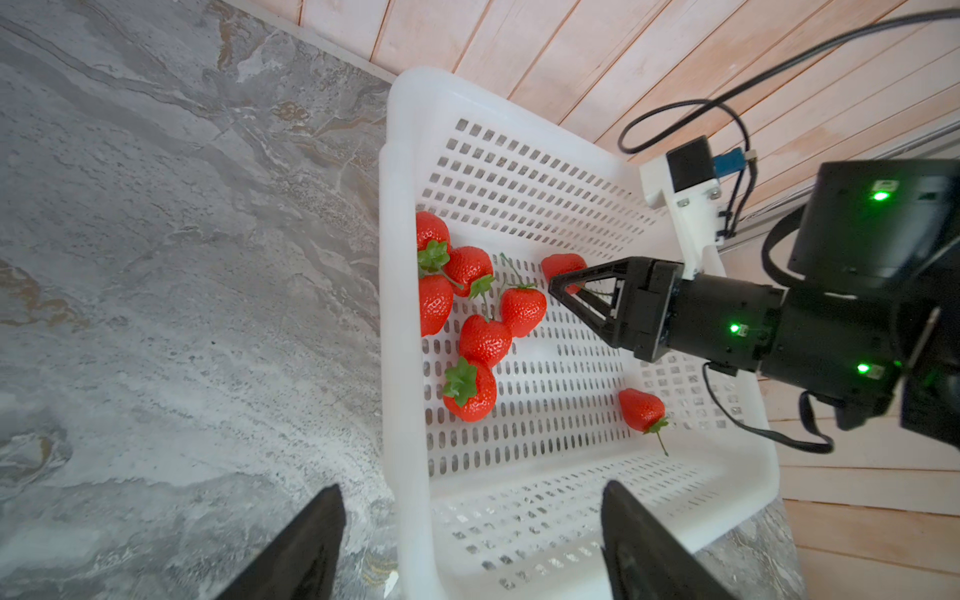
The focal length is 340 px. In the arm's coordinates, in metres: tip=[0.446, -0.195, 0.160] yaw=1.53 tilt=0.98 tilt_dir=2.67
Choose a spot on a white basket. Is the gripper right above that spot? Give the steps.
White basket: at (498, 484)
Going straight down, the gripper lands at: (412, 485)
Gap right in the picture: about 0.111 m
Gap up in the picture: about -0.009 m
Picture right, in the arm's axes = (cos(yaw), sin(yaw)) = (cos(1.53), sin(1.53)) = (0.041, 0.999)
Picture up, in the arm's axes = (-sin(yaw), cos(yaw)) = (-0.999, 0.041)
Move = gap right * picture right + gap up * picture up = 0.111 * (0.041, 0.999) + (-0.009) * (-0.999, 0.041) = (0.014, 0.111) m
Target = tip + move = (0.446, -0.195) + (0.014, 0.111) = (0.460, -0.084) m
Length of the move = sqrt(0.014^2 + 0.111^2) = 0.112 m
Lined up (within 0.02 m)? 0.112 >= 0.02, so no
